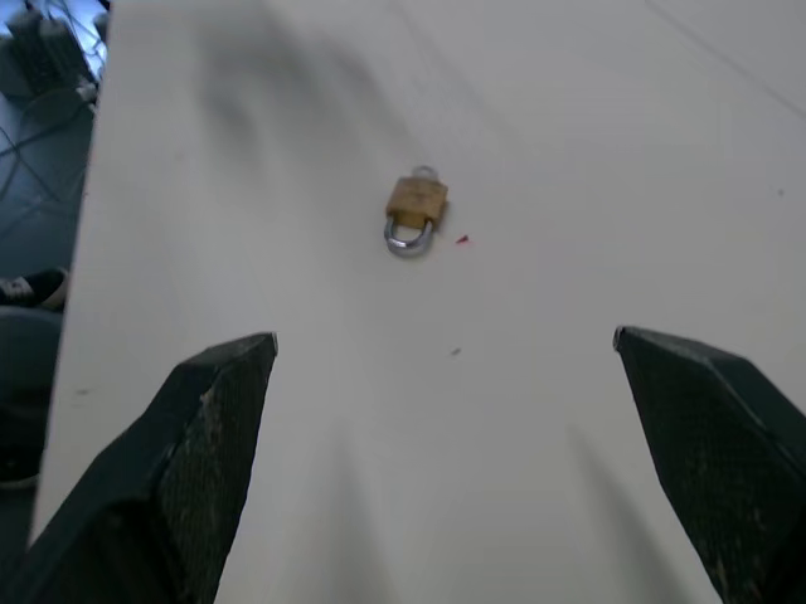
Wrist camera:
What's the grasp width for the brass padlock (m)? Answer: 0.023 meters
